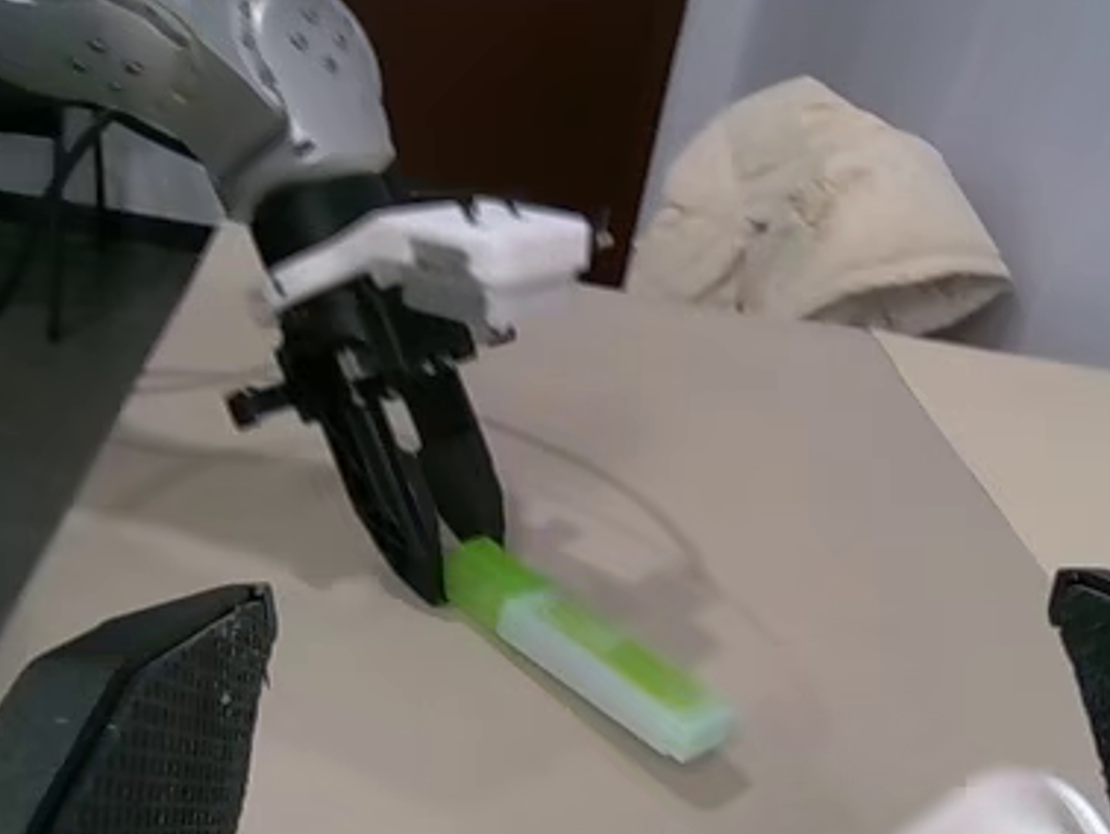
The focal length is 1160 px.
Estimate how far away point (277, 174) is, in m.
0.347
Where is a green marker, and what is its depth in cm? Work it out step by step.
Pixel: (659, 700)
Endpoints: (561, 683), (603, 623)
Size in the image = √((603 - 561)² + (683 - 623)²) = 73 px
Real size ≈ 2.3 cm
Distance = focal length · real size / size in the image = 1160 · 2.3 / 73 = 36.5 cm
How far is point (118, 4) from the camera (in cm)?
31.1
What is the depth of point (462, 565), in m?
0.385
